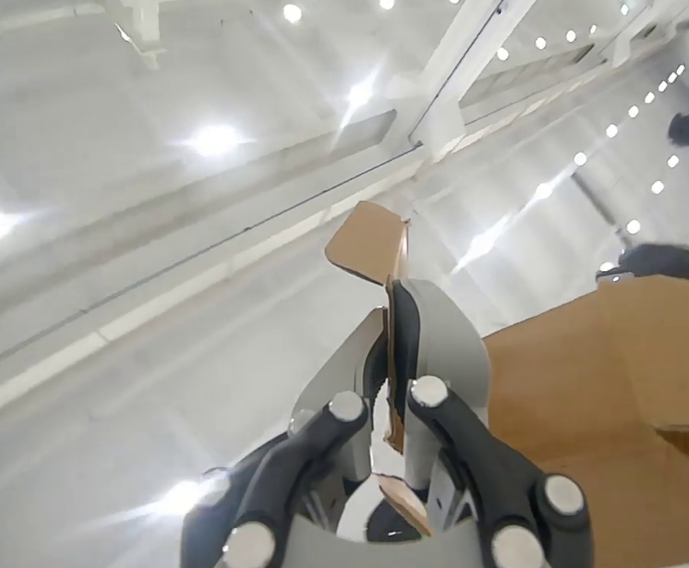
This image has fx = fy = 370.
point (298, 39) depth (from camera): 5.10 meters
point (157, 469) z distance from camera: 3.56 meters
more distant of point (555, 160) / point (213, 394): point (555, 160)
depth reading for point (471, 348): 0.10 meters
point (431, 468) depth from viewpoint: 0.08 meters
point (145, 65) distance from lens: 4.19 meters
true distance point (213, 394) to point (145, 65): 3.70 meters
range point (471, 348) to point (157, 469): 4.32 meters
